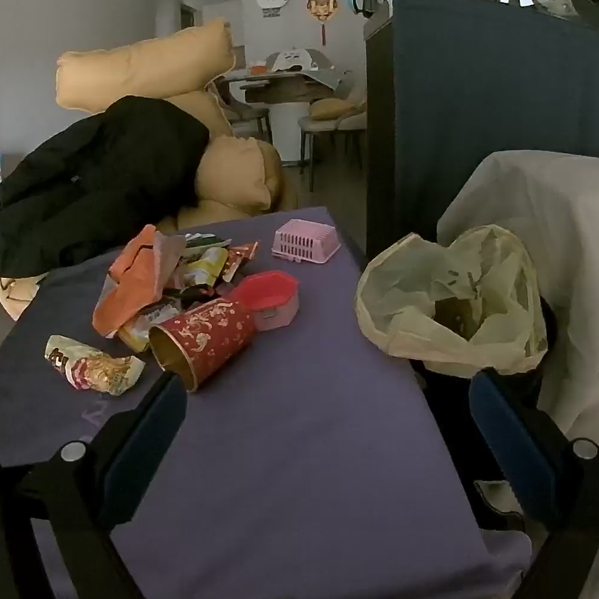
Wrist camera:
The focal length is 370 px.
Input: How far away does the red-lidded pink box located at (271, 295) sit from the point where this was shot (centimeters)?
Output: I'd estimate 37 centimeters.
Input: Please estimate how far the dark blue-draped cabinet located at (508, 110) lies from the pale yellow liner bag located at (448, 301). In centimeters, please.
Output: approx 36 centimeters
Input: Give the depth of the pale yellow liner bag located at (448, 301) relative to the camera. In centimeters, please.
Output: It's roughly 40 centimeters from the lens.
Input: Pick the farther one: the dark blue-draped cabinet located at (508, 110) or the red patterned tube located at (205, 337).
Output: The dark blue-draped cabinet, by depth.
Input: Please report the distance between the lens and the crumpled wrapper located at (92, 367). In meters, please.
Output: The camera is 0.29 meters from the crumpled wrapper located at (92, 367).
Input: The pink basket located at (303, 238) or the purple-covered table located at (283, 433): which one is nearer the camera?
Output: Going with the purple-covered table.
